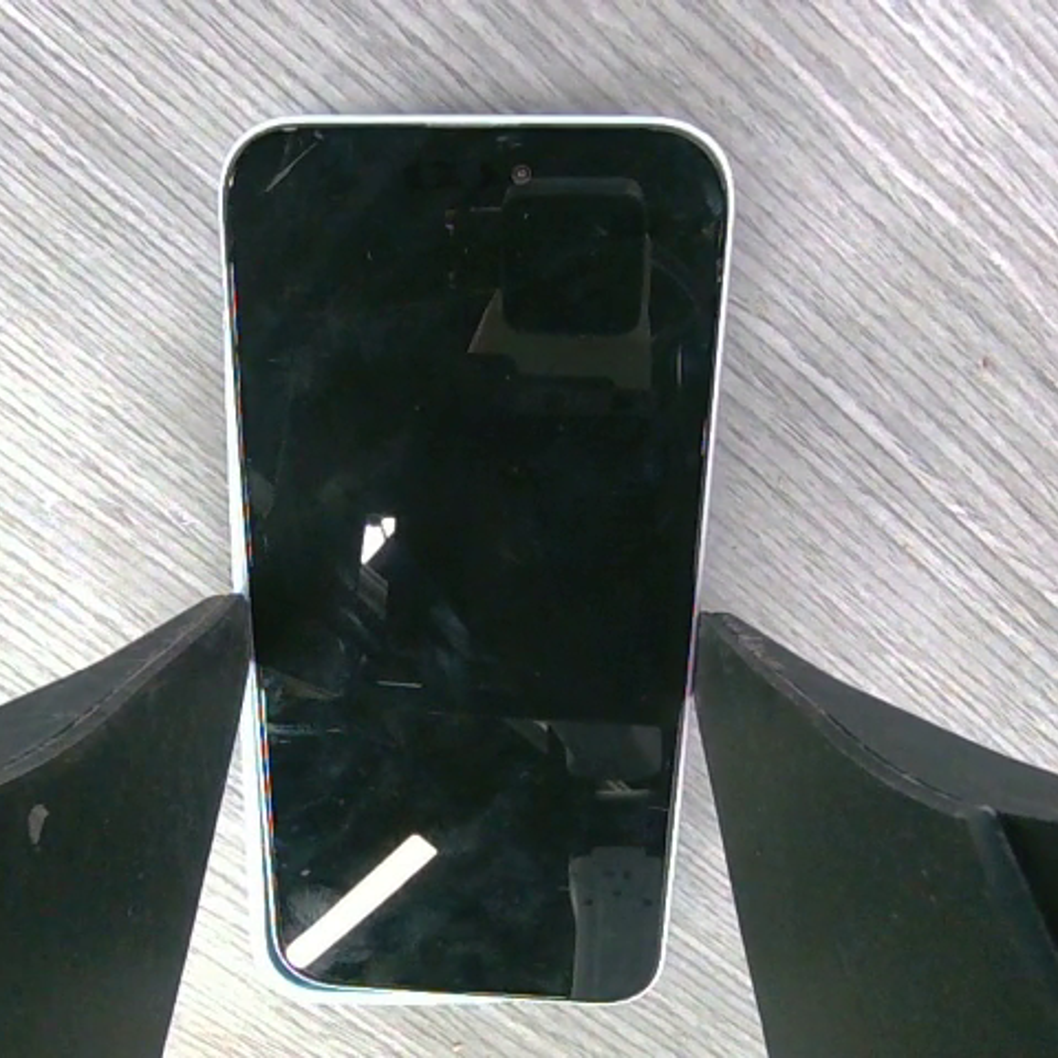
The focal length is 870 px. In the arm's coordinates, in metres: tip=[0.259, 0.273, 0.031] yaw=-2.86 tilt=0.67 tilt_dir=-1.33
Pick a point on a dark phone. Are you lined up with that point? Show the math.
Dark phone: at (477, 314)
Where the gripper would land if lowered straight down: (467, 632)
Gap right in the picture ≈ 0.001 m
Gap up in the picture ≈ 0.053 m
Picture right, in the arm's axes = (cos(yaw), sin(yaw)) = (cos(-2.86), sin(-2.86)) = (-0.961, -0.278)
Picture up, in the arm's axes = (-sin(yaw), cos(yaw)) = (0.278, -0.961)
Move = gap right × picture right + gap up × picture up = 0.001 × (-0.961, -0.278) + 0.053 × (0.278, -0.961) = (0.014, -0.051) m
Goal = tip + move = (0.259, 0.273) + (0.014, -0.051) = (0.273, 0.222) m
Distance to move = √(0.014² + (-0.051)²) = 0.053 m
Lined up (within 0.02 m)? 0.053 ≥ 0.02, so no
